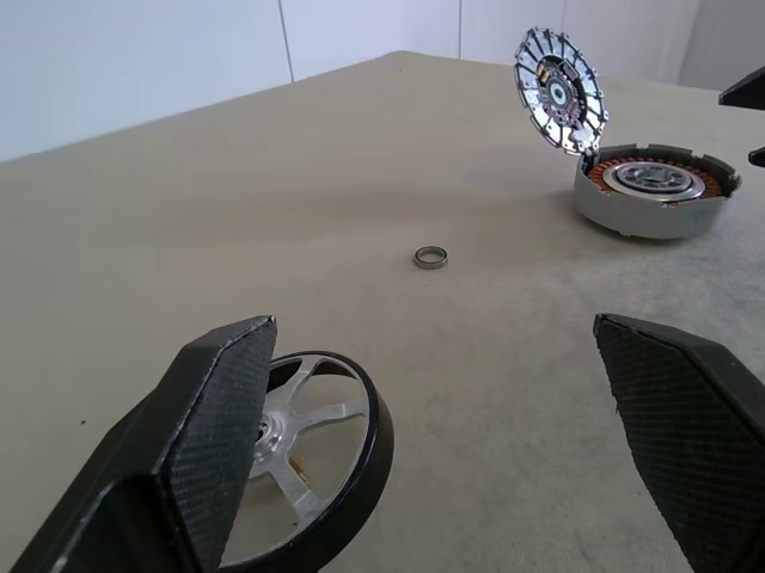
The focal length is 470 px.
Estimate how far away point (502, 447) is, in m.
0.17
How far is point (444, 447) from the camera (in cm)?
17.3
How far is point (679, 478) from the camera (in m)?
0.07
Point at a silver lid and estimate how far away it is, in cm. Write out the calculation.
Location: (562, 94)
Edge pixels: (539, 29), (581, 153)
Span in the image = √((581 − 539)² + (153 − 29)²) = 131 px
Actual span ≈ 8.2 cm
Distance = focal length × actual span ÷ span in the image = 470 × 8.2 ÷ 131 = 29.4 cm
